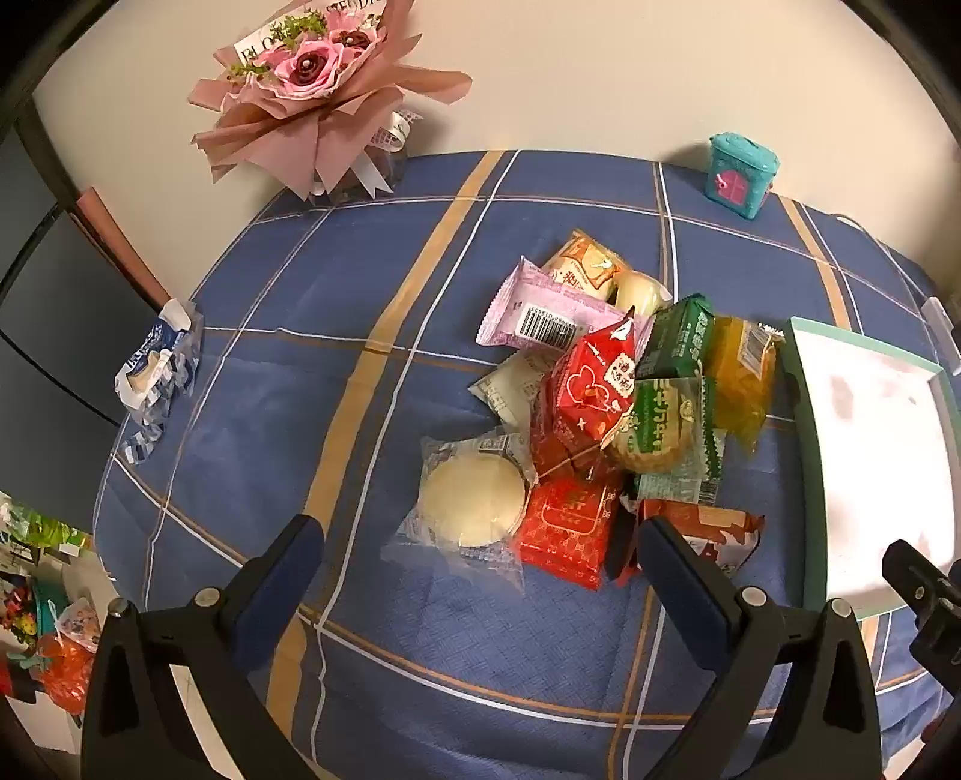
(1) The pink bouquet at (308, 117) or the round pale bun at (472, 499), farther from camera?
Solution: pink bouquet
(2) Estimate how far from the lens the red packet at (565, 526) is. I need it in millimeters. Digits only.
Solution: 198
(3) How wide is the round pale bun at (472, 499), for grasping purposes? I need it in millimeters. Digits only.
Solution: 54
